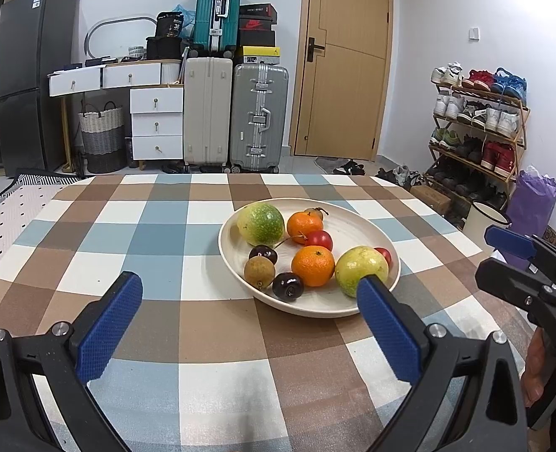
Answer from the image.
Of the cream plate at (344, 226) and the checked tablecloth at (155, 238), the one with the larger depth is the cream plate.
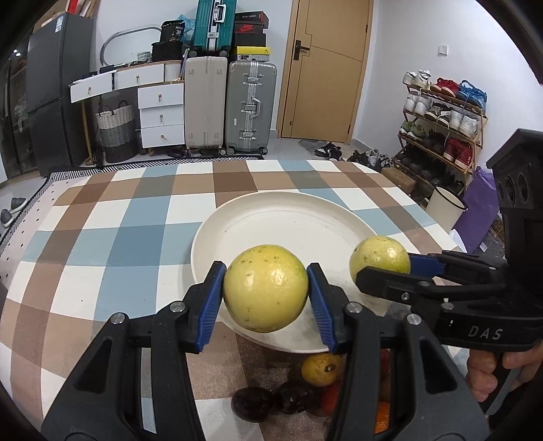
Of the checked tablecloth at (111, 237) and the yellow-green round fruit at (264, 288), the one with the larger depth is the checked tablecloth.
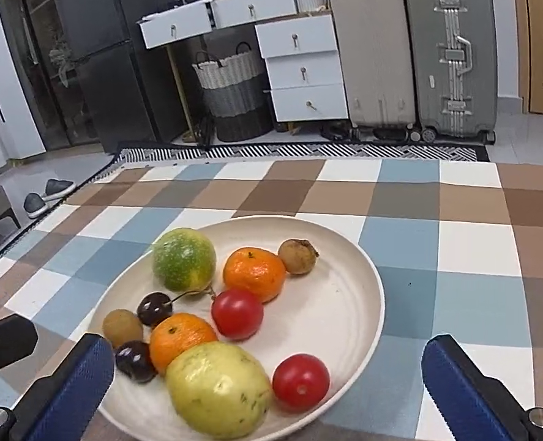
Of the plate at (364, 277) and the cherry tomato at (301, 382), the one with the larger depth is the plate.
